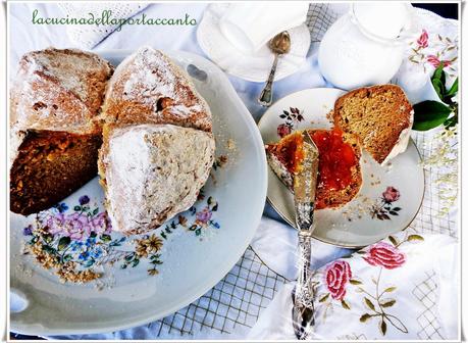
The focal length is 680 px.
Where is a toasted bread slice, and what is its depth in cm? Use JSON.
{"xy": [328, 165], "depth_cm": 66.3}
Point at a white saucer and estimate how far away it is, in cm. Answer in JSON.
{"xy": [374, 178], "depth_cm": 69.6}
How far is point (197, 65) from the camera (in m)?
0.695
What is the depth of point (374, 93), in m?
0.708
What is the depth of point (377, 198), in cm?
68.3
